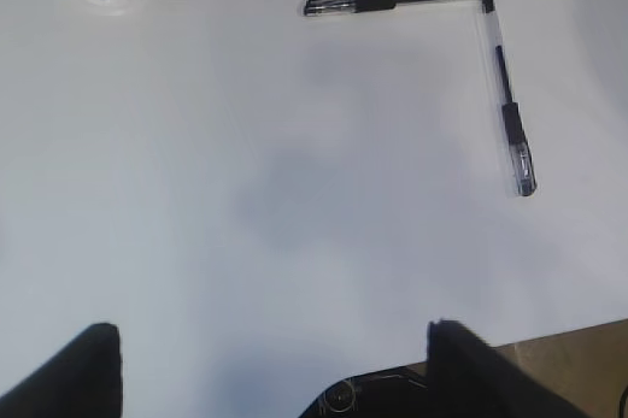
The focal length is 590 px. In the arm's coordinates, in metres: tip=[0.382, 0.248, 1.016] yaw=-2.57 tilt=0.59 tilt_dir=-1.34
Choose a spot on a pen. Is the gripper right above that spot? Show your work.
Pen: pixel (334, 4)
Where the gripper would land: (181, 335)
Offset right in the picture ~ 0.098 m
Offset up in the picture ~ 0.226 m
Picture right, in the arm's axes = (cos(yaw), sin(yaw)) = (cos(-2.57), sin(-2.57)) = (-0.841, -0.541)
Picture up, in the arm's axes = (-sin(yaw), cos(yaw)) = (0.541, -0.841)
Move = offset right * picture right + offset up * picture up = 0.098 * (-0.841, -0.541) + 0.226 * (0.541, -0.841) = (0.040, -0.243) m
New position = tip + move = (0.382, 0.248) + (0.040, -0.243) = (0.422, 0.005) m
Distance to move = sqrt(0.040**2 + (-0.243)**2) = 0.246 m
Lined up (within 0.02 m)? 0.246 >= 0.02, so no
